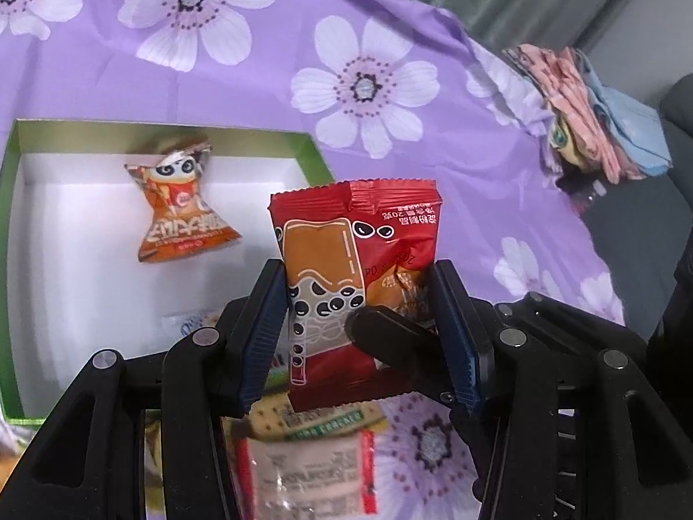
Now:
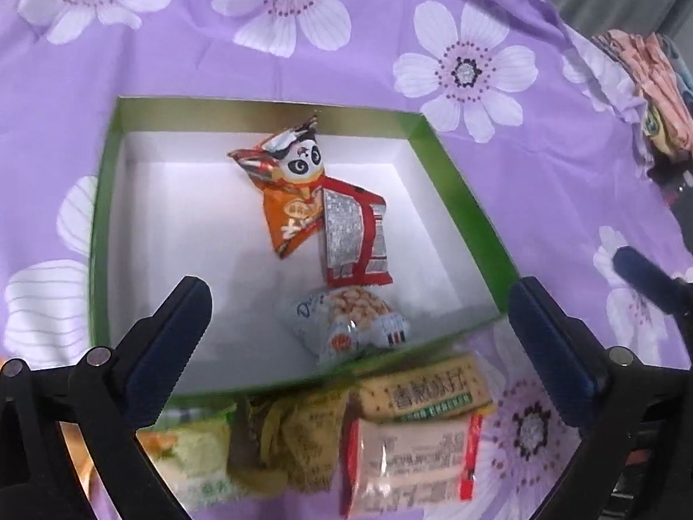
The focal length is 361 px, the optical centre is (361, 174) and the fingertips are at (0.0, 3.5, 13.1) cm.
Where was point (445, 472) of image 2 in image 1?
[342, 487]
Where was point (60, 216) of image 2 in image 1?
out of view
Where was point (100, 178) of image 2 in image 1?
out of view
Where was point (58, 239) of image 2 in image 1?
out of view
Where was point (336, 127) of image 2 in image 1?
[226, 148]
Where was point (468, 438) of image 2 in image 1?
[361, 455]
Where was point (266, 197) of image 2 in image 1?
[156, 216]
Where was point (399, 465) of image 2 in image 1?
[292, 482]
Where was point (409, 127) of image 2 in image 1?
[296, 146]
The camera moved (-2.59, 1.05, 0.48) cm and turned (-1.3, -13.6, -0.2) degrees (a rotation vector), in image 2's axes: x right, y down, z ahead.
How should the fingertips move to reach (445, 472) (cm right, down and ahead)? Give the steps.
Match in image 1: (342, 487)
Lens distortion: too large to triangulate
Depth ≈ 16.5 cm
Right of the camera ≈ 5.3 cm
Down from the camera ≈ 18.7 cm
Offset = (right, down, depth) - fingertips = (5.3, 18.7, 16.5) - (0.0, 3.5, 13.1) = (5.3, 15.2, 3.4) cm
If I closed now, would that point be between the fingertips? no
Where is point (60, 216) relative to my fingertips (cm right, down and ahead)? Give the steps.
Match in image 1: out of view, so can't triangulate
Depth ≈ 19.5 cm
Right of the camera ≈ -22.0 cm
Down from the camera ≈ 3.1 cm
Offset = (right, down, depth) - fingertips = (-22.0, 3.1, 19.5) - (0.0, 3.5, 13.1) = (-22.0, -0.4, 6.4) cm
If I closed now, would that point be between the fingertips? no
